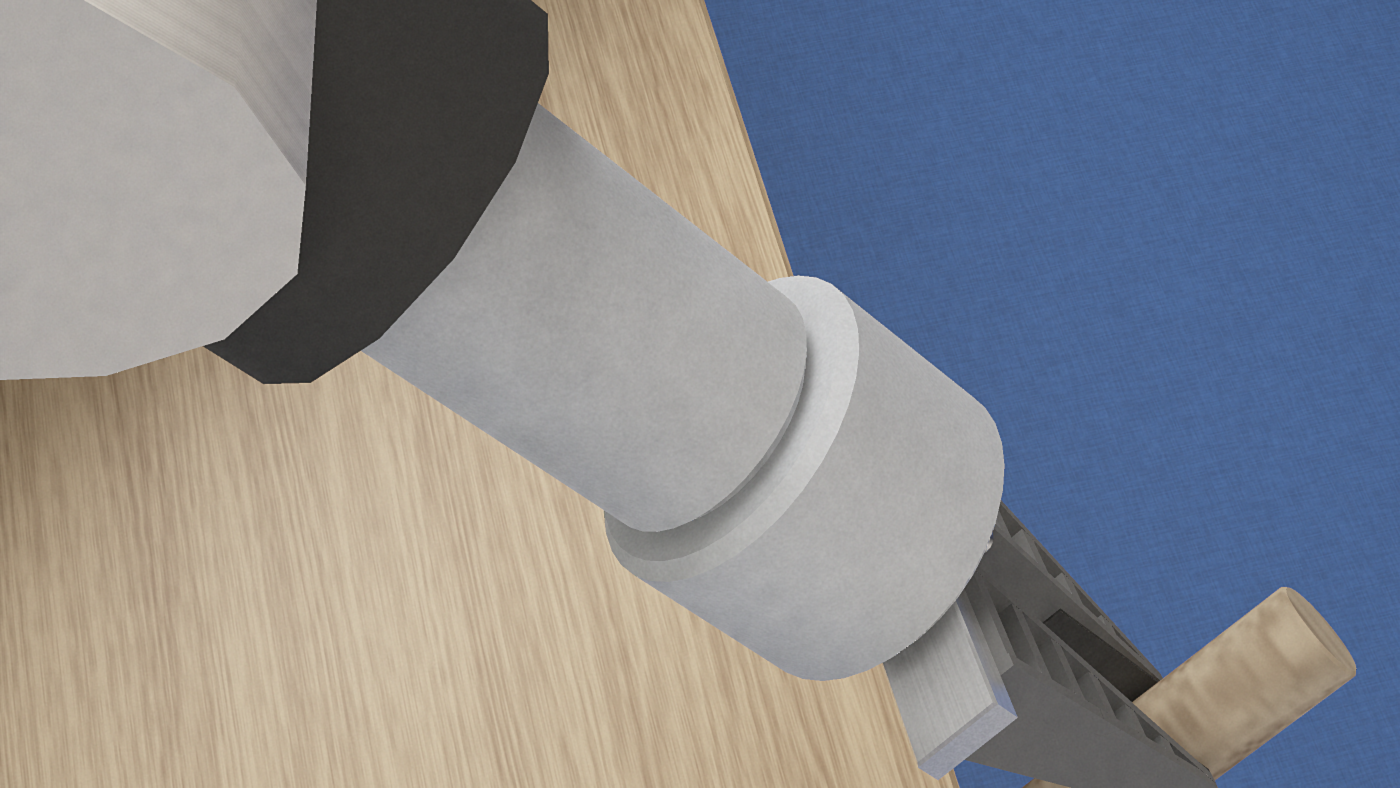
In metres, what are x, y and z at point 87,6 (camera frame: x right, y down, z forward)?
(-0.064, -0.041, 0.214)

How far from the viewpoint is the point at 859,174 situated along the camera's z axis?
1.470 m

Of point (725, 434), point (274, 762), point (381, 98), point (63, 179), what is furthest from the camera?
point (274, 762)

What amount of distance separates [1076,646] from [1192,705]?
0.024 m

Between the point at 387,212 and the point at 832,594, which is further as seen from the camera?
the point at 832,594

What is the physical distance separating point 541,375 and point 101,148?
0.082 meters

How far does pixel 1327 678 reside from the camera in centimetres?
38.7

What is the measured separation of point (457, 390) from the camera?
0.997 ft

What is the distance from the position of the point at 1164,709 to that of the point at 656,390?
147mm

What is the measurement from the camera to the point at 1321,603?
51.70 inches

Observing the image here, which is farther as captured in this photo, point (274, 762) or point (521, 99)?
point (274, 762)

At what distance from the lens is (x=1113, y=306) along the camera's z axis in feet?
4.653

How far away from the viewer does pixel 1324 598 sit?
1.315 meters

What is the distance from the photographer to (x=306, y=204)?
26.5 cm

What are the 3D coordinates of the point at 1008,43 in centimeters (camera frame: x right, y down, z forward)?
(23.0, -26.1, 152.6)

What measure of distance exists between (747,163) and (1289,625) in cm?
26.5

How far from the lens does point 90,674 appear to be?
0.529 m

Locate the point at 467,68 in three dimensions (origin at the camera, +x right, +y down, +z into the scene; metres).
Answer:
(-0.031, -0.043, 0.273)

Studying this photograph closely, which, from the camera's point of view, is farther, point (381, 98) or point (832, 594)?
point (832, 594)

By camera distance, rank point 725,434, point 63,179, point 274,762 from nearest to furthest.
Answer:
1. point 63,179
2. point 725,434
3. point 274,762

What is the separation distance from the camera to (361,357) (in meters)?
0.575

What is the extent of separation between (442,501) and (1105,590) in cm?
83.7

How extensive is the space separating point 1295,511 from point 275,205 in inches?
46.69
